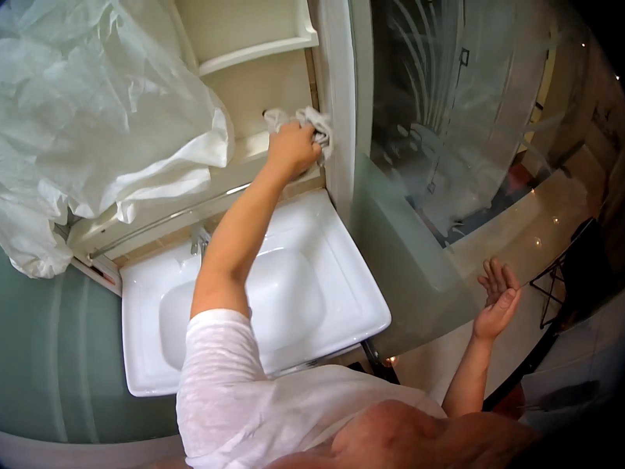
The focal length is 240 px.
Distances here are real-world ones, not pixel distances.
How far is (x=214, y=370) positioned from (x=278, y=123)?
441 mm

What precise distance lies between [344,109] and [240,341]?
20.37 inches

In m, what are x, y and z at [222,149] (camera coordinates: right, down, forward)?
(-0.182, -0.176, 0.446)

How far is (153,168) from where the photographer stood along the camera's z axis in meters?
0.390

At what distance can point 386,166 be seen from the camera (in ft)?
1.657

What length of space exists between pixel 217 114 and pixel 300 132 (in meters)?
0.158

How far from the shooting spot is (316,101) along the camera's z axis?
0.524 metres

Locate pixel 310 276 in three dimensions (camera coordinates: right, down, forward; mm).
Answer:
(-4, 126, 710)

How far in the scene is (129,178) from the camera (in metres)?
0.383

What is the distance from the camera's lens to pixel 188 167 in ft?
1.395

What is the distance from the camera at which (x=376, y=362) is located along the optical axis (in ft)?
3.938

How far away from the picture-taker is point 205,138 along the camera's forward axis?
1.364 ft

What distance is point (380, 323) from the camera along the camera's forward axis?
1.877ft

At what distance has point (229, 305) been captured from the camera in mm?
280

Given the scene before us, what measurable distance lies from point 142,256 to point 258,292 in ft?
1.393

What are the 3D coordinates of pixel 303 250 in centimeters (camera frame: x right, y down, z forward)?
(-2.7, 4.9, 75.2)
